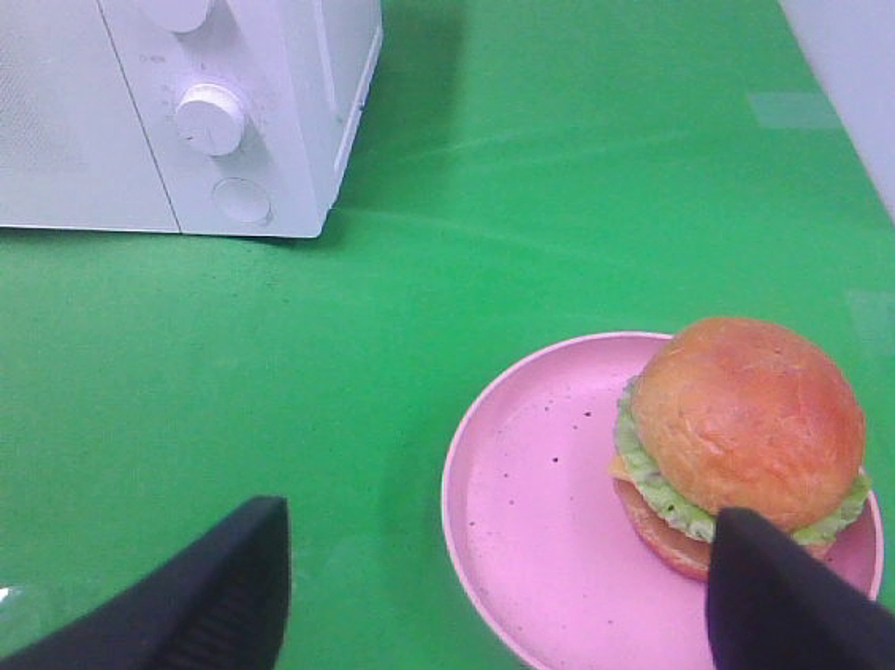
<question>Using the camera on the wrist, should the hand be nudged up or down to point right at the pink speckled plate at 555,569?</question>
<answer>Down.</answer>
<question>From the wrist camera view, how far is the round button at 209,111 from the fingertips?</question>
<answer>Approx. 39.0 centimeters.</answer>
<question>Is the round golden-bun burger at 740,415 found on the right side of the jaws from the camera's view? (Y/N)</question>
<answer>Y.</answer>
